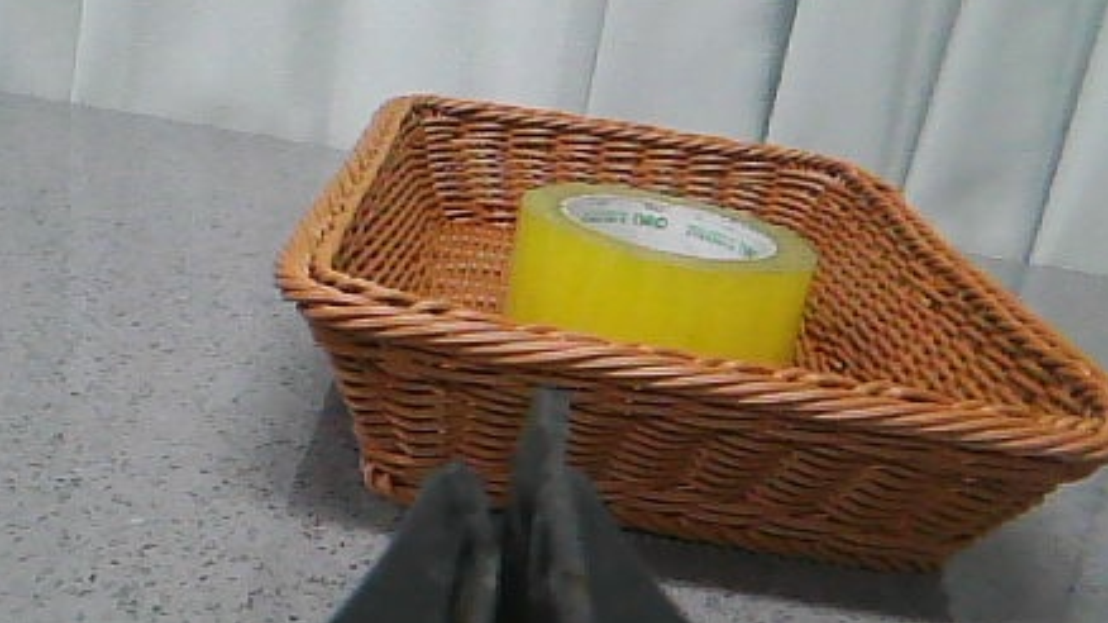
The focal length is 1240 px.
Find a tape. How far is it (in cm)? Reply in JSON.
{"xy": [613, 262], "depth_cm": 41.6}
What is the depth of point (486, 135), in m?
0.622
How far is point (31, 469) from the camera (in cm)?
34.1
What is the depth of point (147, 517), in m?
0.327
